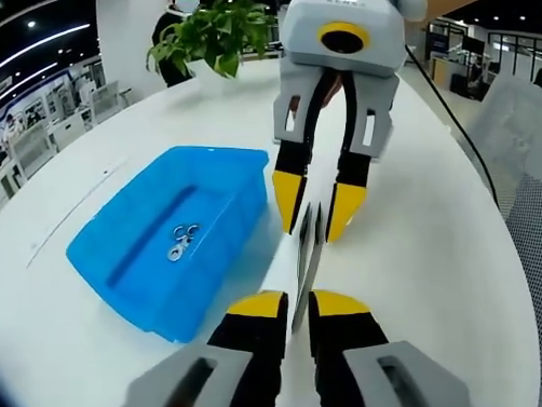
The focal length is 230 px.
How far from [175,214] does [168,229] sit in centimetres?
2.2

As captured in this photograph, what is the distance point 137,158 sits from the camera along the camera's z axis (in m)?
0.36

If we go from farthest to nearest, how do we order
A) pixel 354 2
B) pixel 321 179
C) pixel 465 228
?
pixel 321 179
pixel 465 228
pixel 354 2

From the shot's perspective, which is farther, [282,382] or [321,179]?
[321,179]

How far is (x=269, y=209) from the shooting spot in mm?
219

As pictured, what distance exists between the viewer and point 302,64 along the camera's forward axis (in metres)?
0.14

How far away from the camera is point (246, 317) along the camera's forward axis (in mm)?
83

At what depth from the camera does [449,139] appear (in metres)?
0.29

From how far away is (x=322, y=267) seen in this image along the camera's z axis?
163 mm

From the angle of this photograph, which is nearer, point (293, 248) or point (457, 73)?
point (293, 248)

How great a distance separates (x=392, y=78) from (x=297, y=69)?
6.8cm

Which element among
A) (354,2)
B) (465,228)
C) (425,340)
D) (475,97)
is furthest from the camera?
(475,97)

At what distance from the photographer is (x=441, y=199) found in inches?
7.62

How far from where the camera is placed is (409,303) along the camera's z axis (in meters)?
0.12

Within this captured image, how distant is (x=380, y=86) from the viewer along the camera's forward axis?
12.8cm

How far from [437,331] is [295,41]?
20.3 cm

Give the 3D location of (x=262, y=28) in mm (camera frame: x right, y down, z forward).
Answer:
(-38, -496, 511)

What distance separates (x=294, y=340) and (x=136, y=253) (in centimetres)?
16.0

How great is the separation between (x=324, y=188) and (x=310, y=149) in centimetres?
8.4

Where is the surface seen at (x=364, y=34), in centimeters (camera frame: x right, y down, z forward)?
(4.4, -8.3, 8.2)

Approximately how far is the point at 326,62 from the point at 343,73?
23 mm

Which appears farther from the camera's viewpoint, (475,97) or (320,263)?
(475,97)

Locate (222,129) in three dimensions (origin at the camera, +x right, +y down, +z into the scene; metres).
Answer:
(-0.092, -0.137, 0.403)
